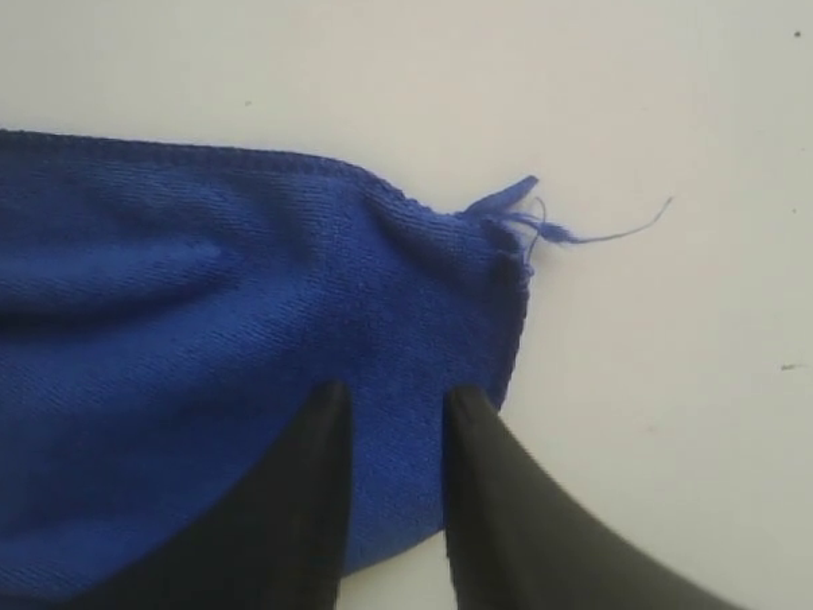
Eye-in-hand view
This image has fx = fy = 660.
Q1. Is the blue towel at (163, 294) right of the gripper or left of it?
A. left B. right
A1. A

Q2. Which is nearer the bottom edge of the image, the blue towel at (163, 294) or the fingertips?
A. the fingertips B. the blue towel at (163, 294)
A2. A

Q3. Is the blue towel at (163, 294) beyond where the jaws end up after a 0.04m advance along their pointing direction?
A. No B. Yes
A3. B

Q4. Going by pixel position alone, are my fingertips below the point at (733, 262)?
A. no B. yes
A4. B

